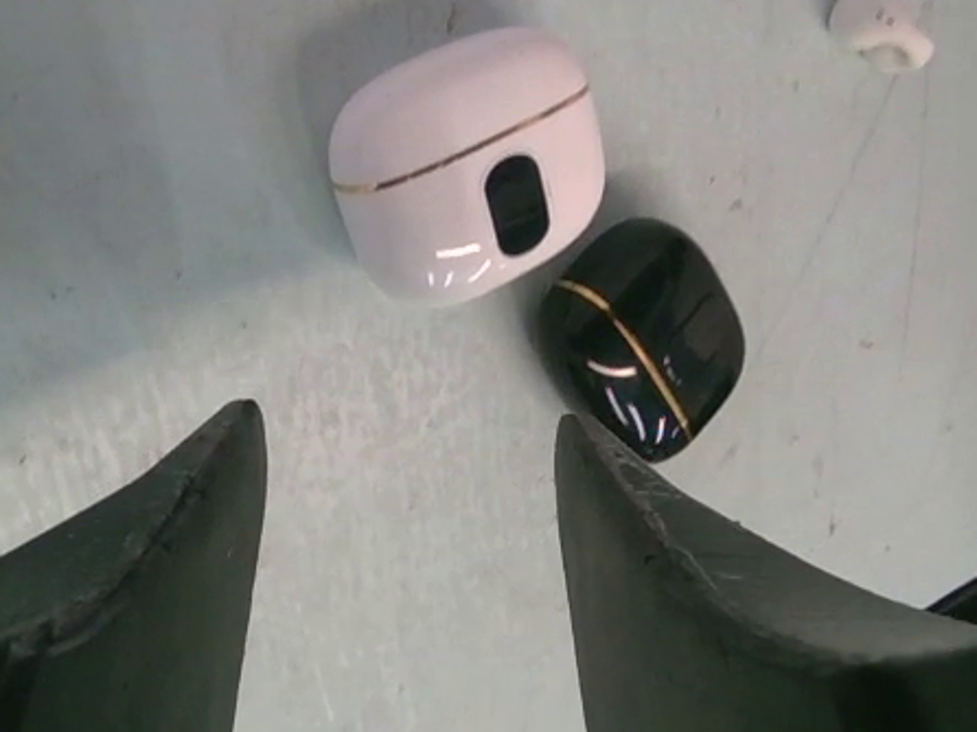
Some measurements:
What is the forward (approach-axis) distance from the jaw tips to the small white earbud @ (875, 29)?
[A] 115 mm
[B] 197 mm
A
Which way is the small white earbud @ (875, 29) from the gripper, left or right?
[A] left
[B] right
B
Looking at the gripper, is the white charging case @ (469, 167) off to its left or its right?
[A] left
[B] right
B
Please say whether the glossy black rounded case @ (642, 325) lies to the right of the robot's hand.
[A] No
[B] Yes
B
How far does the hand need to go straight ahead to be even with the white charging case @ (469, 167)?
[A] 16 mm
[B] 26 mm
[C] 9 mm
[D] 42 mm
D
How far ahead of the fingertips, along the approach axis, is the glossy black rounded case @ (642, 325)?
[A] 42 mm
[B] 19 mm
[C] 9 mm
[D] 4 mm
A
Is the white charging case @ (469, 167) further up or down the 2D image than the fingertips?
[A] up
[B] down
A
